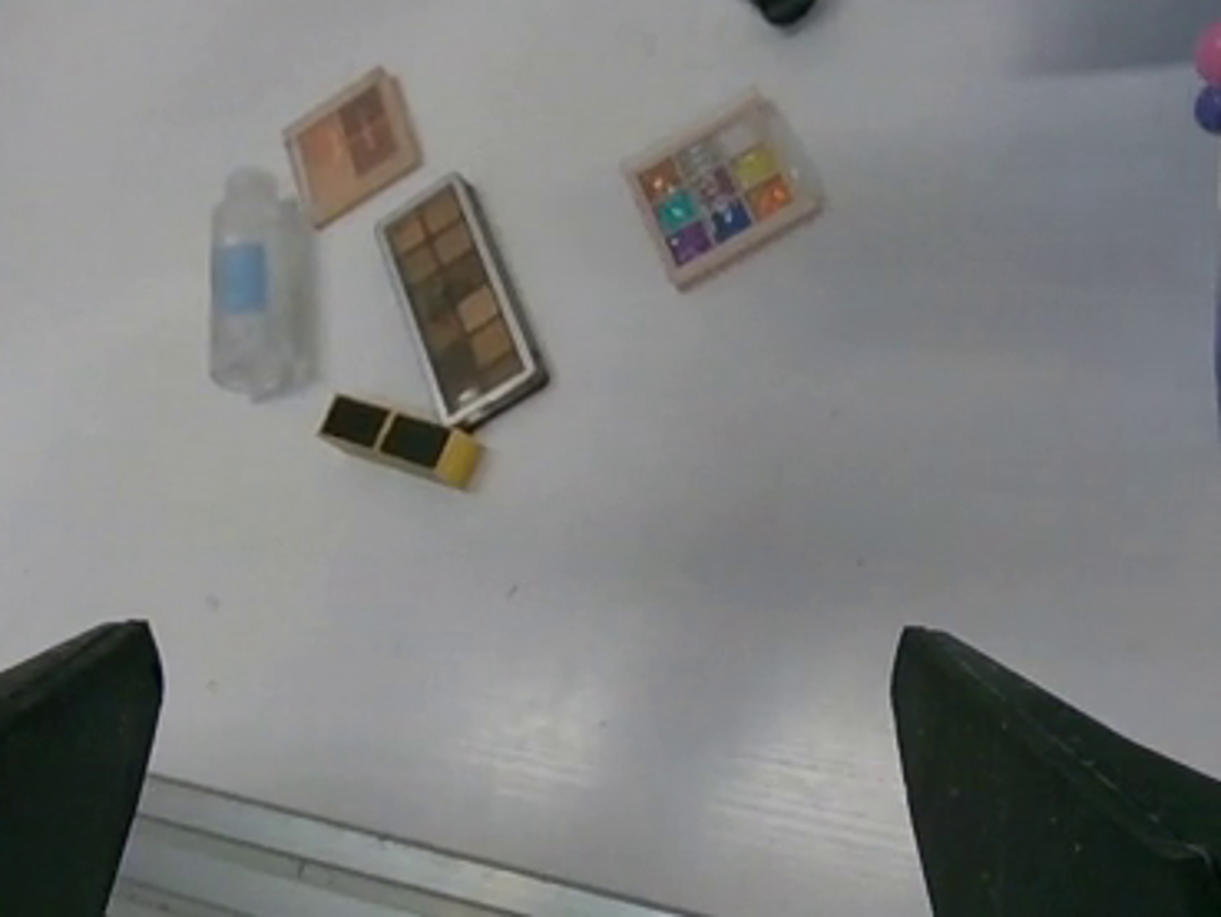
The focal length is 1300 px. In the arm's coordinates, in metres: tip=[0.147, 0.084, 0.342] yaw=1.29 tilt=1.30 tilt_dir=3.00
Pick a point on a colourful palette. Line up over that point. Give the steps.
Colourful palette: at (726, 187)
Going straight down, the gripper lands at: (1024, 895)
Gap right in the picture ≈ -0.086 m
Gap up in the picture ≈ 0.299 m
Picture right, in the arm's axes = (cos(yaw), sin(yaw)) = (cos(1.29), sin(1.29)) = (0.277, 0.961)
Picture up, in the arm's axes = (-sin(yaw), cos(yaw)) = (-0.961, 0.277)
Move = gap right · picture right + gap up · picture up = -0.086 · (0.277, 0.961) + 0.299 · (-0.961, 0.277) = (-0.311, 0.000) m
Target = tip + move = (0.147, 0.084) + (-0.311, 0.000) = (-0.164, 0.084) m
Length of the move = √((-0.311)² + 0.000²) = 0.311 m
Lined up already (within 0.02 m)? 0.311 ≥ 0.02, so no
